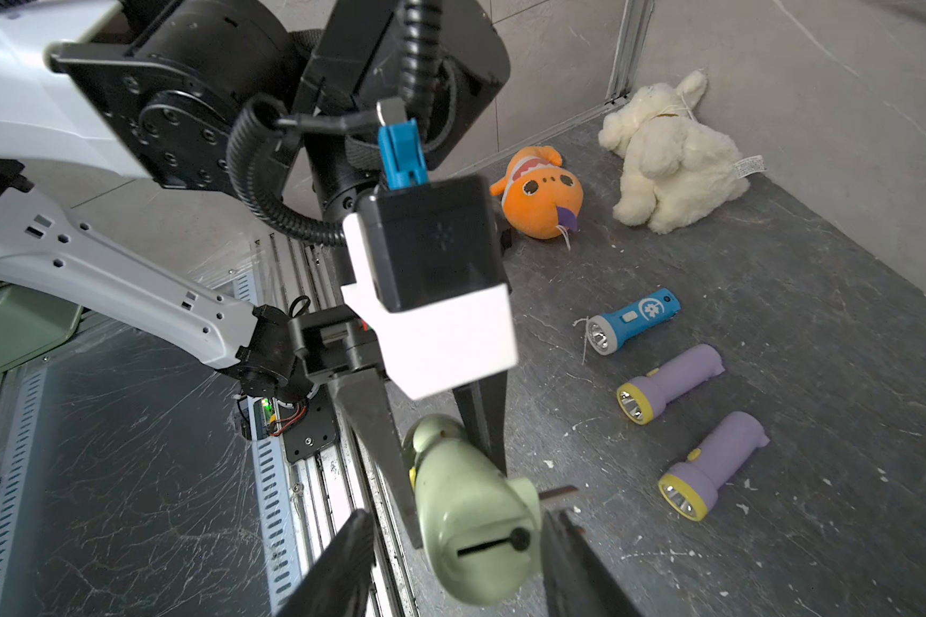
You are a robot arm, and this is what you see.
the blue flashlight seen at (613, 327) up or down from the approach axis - down
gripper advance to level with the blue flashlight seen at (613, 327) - 331 millimetres
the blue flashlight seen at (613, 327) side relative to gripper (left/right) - right
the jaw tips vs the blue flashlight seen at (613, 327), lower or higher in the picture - lower
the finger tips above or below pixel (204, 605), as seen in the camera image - above
